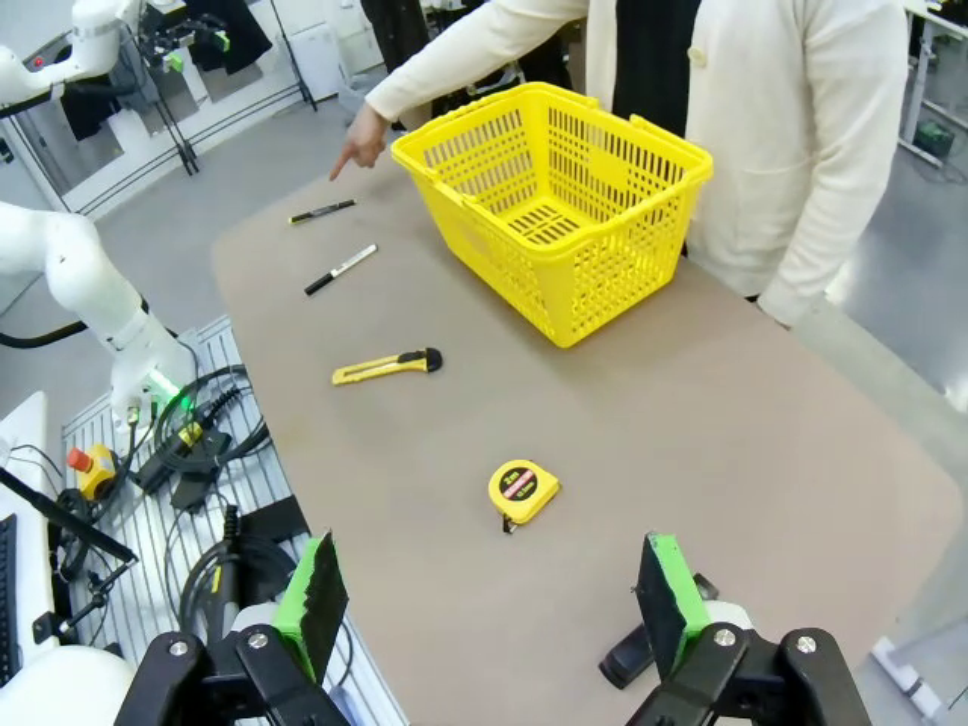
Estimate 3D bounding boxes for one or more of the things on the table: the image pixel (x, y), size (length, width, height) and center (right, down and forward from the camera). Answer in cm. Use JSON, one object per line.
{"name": "black handheld object", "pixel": [632, 655], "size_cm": [5.3, 3.4, 1.9], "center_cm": [12.7, 25.5, 41.5]}

